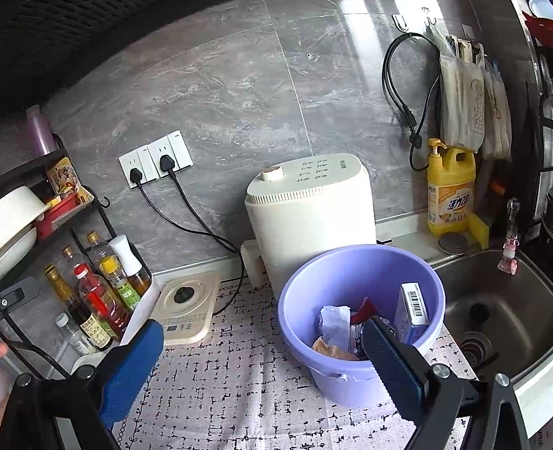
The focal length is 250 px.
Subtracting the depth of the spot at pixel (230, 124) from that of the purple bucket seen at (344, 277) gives -149 millimetres.
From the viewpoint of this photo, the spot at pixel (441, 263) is 481 millimetres away.
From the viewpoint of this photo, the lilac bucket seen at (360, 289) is 359 millimetres away.
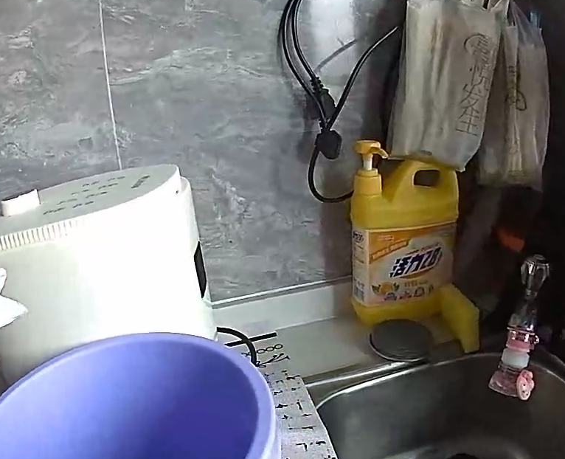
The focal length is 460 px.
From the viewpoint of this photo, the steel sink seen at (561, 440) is 438 millimetres away.
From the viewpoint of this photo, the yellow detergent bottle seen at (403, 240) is 545 millimetres away.
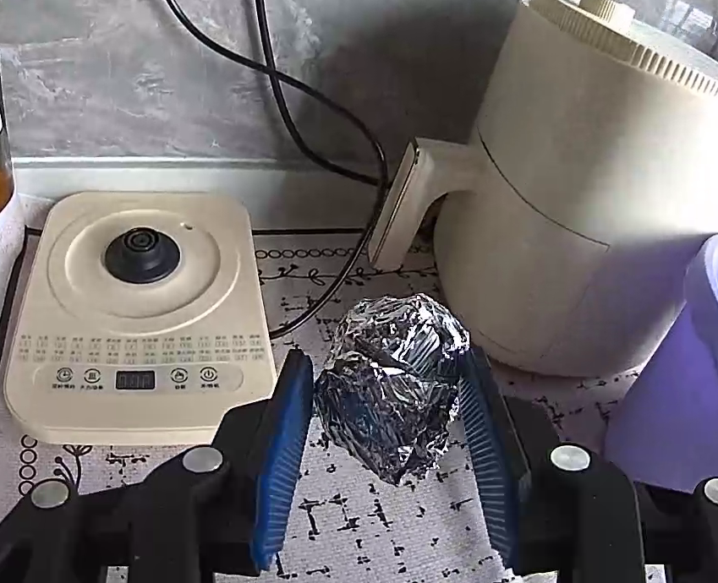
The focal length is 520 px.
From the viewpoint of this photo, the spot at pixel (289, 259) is 433 millimetres away.
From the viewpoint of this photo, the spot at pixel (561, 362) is 370 millimetres away.
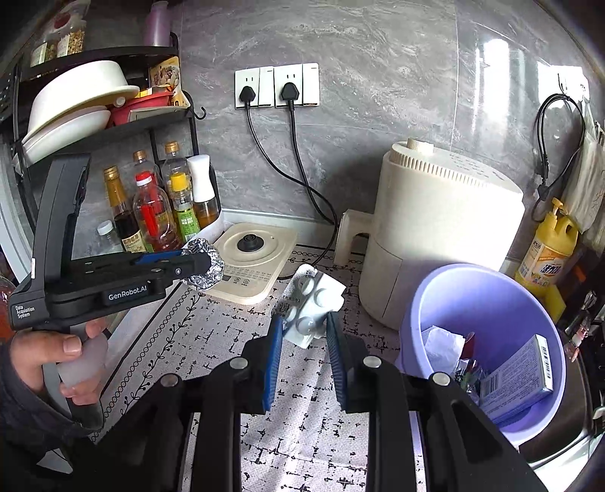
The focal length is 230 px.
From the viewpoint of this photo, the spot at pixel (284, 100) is 368 millimetres away.
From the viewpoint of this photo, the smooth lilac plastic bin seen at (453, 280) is 207 millimetres away.
